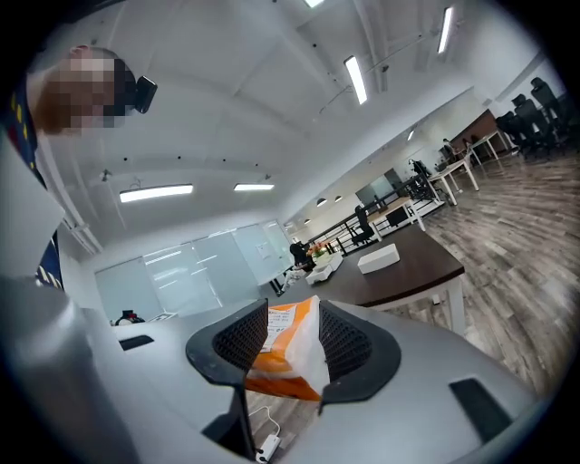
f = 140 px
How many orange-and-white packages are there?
Just one.

closer one? the surface at (x=296, y=209) / the surface at (x=201, y=256)
Format: JSON
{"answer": "surface at (x=201, y=256)"}

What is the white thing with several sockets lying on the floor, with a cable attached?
It looks like a power strip.

how much further back is the surface at (x=202, y=217) compared to the white box at (x=380, y=257)
Measure in meters. Format: JSON
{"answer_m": 2.68}

distance the white box at (x=380, y=257) and the surface at (x=240, y=144)
Measure in meters. Format: JSON
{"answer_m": 3.45}

What is the distance between the surface at (x=296, y=209) and the surface at (x=201, y=256), measured point to point? Measure in meters. Format: JSON
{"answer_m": 3.27}

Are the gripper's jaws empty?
No, they're not empty.

